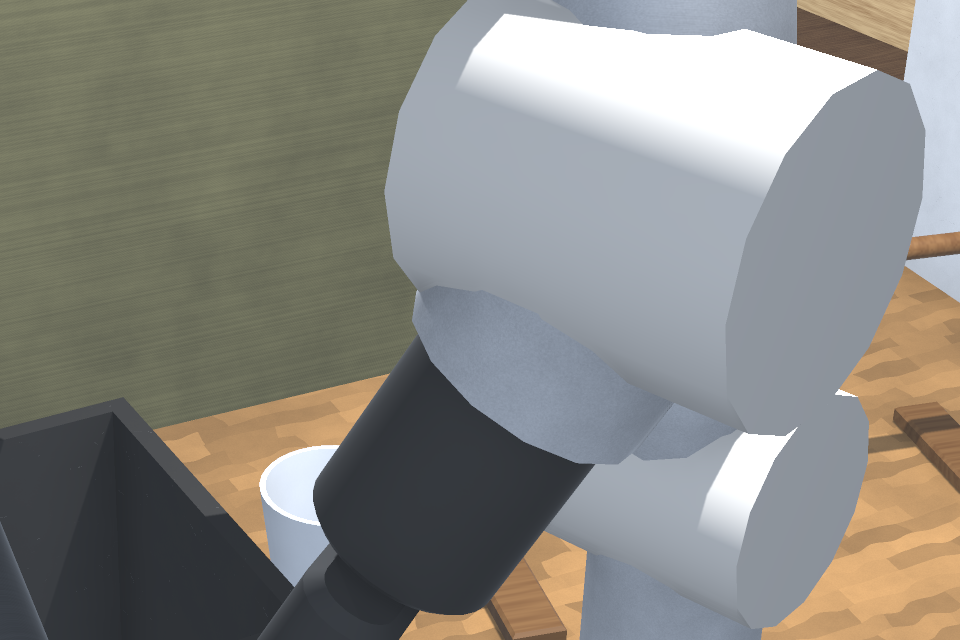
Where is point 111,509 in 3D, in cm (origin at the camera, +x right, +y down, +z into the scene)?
(-17.3, 8.9, 104.8)

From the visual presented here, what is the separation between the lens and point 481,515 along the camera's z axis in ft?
2.177

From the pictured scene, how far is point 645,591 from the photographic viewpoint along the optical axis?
3.138 feet

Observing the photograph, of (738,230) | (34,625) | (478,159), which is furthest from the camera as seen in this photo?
(34,625)

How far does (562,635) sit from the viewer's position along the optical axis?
116.0 centimetres

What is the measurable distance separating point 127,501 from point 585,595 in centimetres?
21.7

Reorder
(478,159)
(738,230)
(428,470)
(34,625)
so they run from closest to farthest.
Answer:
(738,230)
(478,159)
(428,470)
(34,625)

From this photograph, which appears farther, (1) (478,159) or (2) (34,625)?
(2) (34,625)

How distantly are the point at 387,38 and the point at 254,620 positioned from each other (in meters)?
0.740

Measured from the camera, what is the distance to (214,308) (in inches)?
63.97

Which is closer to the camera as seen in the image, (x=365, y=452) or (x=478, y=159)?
(x=478, y=159)

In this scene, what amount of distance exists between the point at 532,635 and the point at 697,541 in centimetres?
26.3

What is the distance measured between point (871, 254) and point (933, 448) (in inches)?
28.30

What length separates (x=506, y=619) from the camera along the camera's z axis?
45.75 inches

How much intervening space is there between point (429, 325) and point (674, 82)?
0.108 meters

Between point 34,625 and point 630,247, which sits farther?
point 34,625

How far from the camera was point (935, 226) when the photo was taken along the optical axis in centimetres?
152.7

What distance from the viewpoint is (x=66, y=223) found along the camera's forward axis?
1532 millimetres

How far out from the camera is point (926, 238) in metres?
1.212

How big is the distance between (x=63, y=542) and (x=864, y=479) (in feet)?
1.657

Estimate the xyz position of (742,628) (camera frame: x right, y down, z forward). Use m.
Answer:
(0.114, 0.134, 0.971)

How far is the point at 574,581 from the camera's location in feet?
3.984

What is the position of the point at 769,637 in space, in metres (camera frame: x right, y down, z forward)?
(0.153, 0.168, 1.178)
